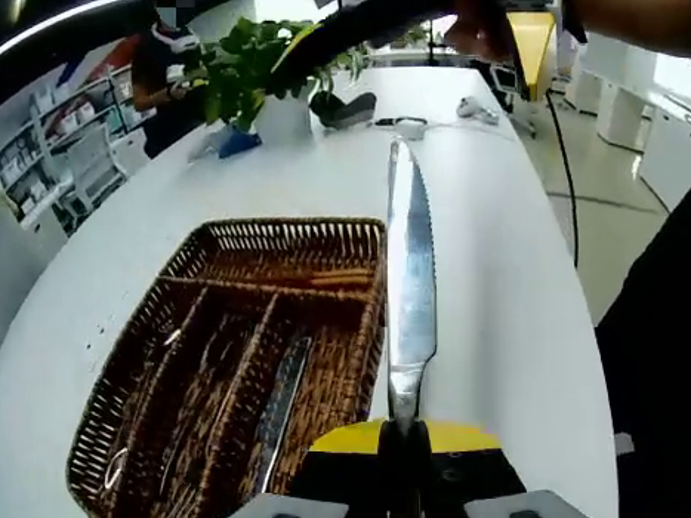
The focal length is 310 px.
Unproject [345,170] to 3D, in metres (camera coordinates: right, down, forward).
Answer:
(-0.003, -0.151, 0.522)

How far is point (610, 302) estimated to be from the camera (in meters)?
0.951

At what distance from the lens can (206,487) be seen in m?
0.148

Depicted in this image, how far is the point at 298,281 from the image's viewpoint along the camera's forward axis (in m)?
0.324

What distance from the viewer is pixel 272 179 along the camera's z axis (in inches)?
21.58

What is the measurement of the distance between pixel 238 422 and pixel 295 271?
17.8 cm

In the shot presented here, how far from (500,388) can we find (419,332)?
0.139m

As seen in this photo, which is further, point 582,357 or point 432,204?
point 432,204

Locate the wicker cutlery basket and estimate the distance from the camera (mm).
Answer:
(332,239), 331 mm

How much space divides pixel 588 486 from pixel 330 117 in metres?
0.773

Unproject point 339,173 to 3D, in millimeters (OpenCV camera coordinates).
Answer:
(-12, -144, 515)

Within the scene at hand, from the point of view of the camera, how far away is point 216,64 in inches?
19.94

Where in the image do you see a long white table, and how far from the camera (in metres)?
(509, 295), 0.269 metres

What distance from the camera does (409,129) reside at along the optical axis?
579 mm

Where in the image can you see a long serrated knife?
(409, 280)

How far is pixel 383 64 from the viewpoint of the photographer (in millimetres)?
2759

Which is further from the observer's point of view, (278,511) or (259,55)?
(259,55)

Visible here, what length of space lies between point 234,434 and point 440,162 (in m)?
0.492

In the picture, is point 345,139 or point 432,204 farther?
point 345,139

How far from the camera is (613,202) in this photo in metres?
1.447

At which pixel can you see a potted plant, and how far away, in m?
(243, 65), 0.515 m
